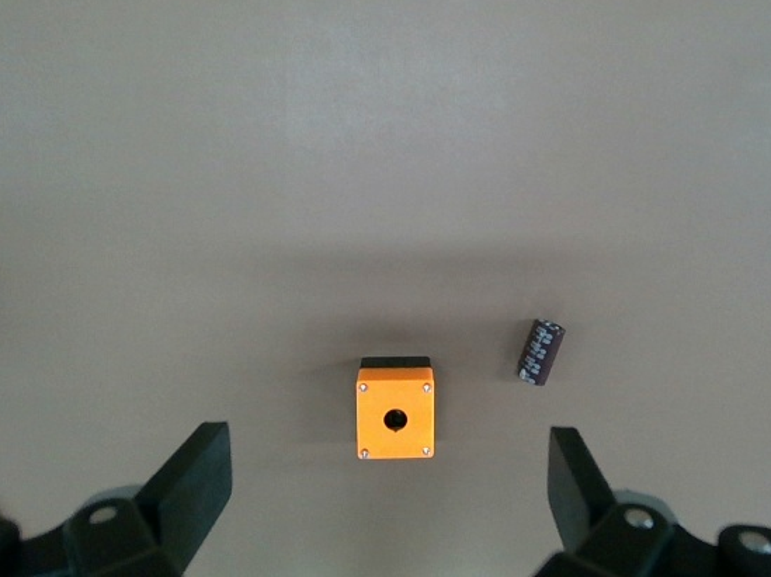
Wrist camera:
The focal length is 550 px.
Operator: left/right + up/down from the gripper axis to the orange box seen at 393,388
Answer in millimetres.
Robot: left: 20 millimetres; down: 114 millimetres
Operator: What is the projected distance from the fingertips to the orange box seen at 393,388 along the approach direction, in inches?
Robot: 12.9 inches
